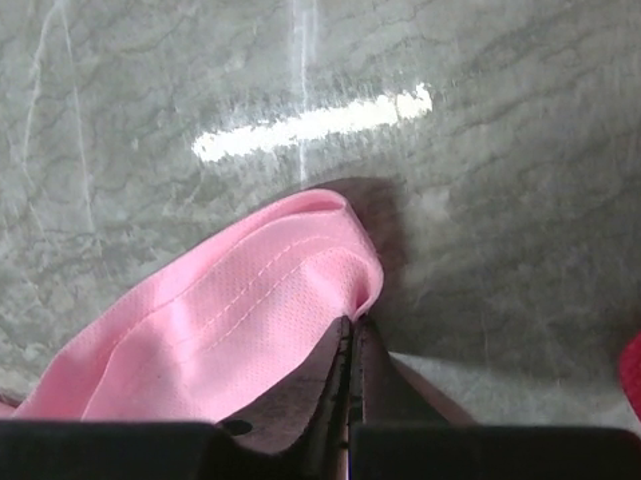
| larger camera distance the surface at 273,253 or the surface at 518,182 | the surface at 273,253 |
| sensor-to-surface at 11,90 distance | 17.3 centimeters |
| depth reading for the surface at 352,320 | 14.0 centimeters |
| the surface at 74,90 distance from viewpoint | 16.3 centimeters |
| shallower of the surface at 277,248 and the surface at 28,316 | the surface at 277,248 |
